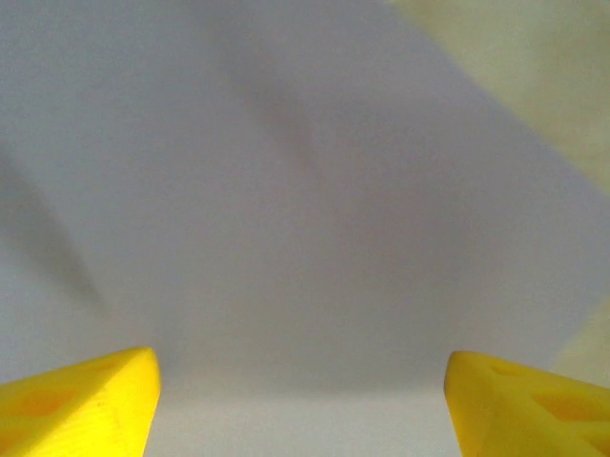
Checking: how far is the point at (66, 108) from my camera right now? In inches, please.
3.5
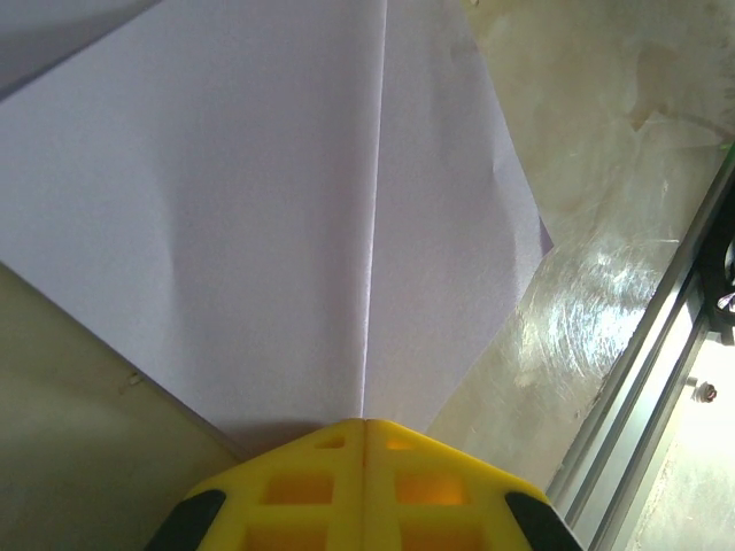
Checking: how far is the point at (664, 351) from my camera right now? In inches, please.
8.0
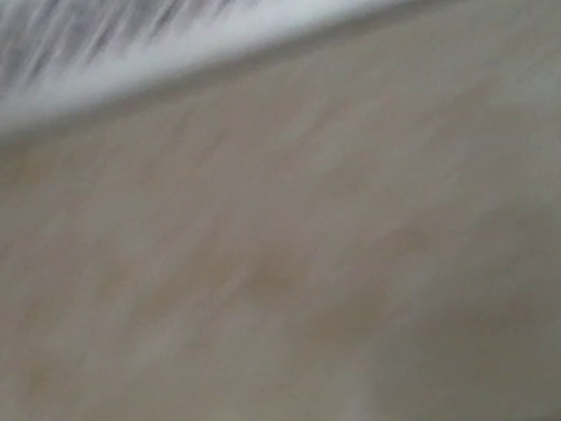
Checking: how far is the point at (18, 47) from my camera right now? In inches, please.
20.8
